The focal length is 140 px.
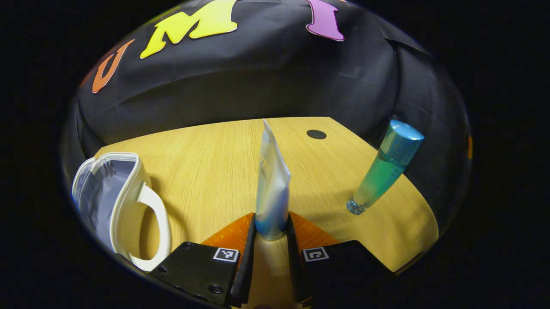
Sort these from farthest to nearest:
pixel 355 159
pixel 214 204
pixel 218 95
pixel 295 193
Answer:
pixel 218 95, pixel 355 159, pixel 295 193, pixel 214 204

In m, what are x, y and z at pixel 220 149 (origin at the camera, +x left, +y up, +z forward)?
(0.115, 0.019, 0.283)

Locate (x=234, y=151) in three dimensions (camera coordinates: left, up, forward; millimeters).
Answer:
(82, 13, 278)

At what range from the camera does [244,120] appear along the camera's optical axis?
41.3 cm

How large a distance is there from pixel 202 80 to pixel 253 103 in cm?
18.2

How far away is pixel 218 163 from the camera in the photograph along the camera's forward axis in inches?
9.62

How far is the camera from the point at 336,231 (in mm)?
137

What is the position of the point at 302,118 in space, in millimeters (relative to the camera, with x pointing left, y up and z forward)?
(-97, 145, 436)

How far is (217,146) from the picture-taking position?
293 mm

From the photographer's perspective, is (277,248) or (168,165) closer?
(277,248)

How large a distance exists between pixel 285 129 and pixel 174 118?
1.169 ft

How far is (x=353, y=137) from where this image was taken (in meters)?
0.34

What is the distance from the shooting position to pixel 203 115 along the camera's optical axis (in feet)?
1.23

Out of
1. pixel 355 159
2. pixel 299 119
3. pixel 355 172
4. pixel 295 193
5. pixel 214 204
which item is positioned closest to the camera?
pixel 214 204

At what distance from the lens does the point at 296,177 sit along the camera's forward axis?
21.9cm

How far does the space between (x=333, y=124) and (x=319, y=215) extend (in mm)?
353

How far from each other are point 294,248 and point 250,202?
113 mm

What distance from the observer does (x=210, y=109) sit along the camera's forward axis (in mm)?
366

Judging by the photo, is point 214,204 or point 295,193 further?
point 295,193

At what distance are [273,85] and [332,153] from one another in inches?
11.05

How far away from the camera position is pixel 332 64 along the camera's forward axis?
1.077ft

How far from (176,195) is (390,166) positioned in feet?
0.93

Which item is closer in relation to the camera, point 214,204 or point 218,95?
point 214,204
